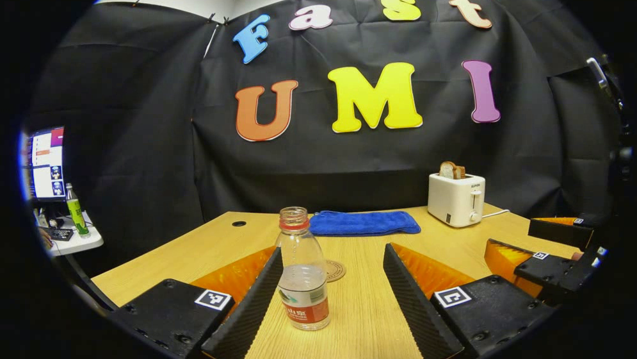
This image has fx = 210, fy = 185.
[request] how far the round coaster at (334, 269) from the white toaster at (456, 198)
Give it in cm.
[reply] 36 cm
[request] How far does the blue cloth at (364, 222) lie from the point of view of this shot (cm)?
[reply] 57 cm
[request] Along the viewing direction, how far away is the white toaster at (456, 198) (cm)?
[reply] 44 cm
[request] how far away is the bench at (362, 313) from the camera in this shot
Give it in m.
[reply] 0.23 m
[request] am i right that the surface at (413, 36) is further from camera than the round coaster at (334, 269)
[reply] yes
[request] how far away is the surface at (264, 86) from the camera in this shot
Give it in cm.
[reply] 75 cm
